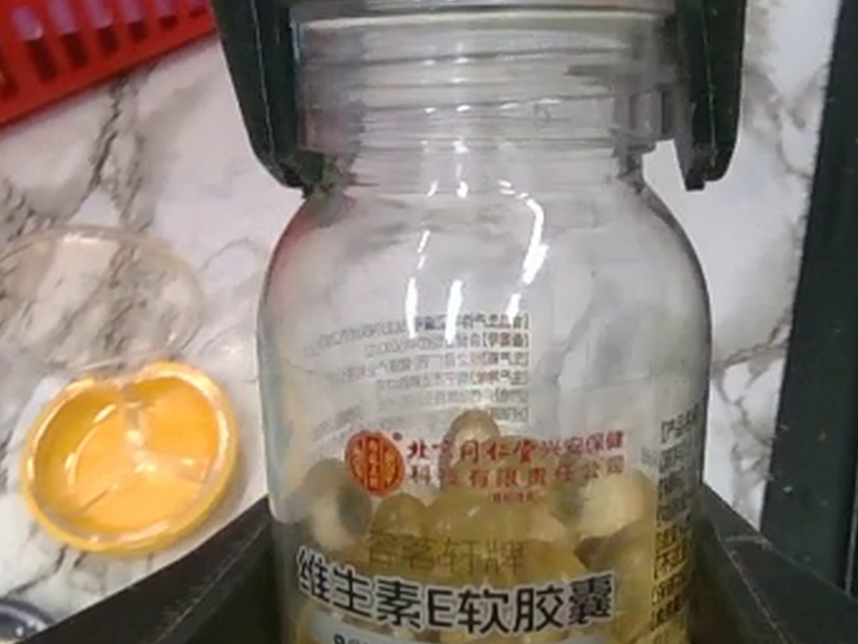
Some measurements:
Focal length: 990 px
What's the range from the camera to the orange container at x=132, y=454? It's 36 centimetres away.
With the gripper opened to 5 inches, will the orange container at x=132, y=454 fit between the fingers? yes
